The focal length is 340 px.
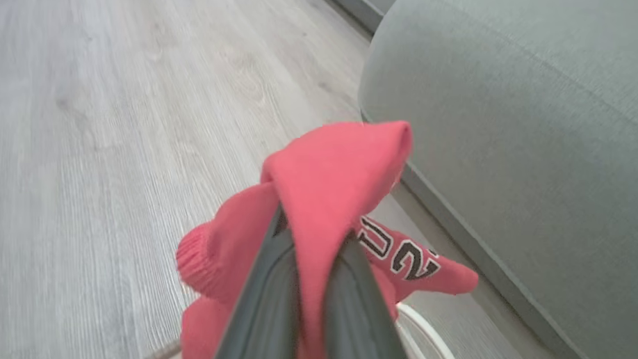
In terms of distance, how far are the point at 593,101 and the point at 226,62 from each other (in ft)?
2.462

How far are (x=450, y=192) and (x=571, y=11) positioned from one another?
10.45 inches

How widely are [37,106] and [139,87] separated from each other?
0.197 meters

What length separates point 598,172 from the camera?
31.3 cm

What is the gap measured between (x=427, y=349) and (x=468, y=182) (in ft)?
0.679

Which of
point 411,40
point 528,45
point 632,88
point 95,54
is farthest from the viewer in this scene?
point 95,54

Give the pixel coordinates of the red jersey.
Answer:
(336,176)

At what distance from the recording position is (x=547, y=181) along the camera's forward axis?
0.350 meters

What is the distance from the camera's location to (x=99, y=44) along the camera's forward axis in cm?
81.3

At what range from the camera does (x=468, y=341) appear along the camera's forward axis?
499 millimetres

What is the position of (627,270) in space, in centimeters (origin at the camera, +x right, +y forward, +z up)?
(28.7, 31.3, -8.6)

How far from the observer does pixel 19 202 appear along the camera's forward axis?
1.766ft

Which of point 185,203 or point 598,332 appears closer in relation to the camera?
point 598,332

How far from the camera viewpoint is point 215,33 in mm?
905

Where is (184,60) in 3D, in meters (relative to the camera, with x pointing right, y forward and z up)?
(-0.334, 0.814, 0.295)

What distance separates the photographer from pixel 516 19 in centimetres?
37.6

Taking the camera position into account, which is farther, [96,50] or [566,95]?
[96,50]

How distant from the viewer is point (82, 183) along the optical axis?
573mm

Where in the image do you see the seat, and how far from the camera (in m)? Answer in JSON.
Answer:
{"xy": [572, 113], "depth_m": 0.323}
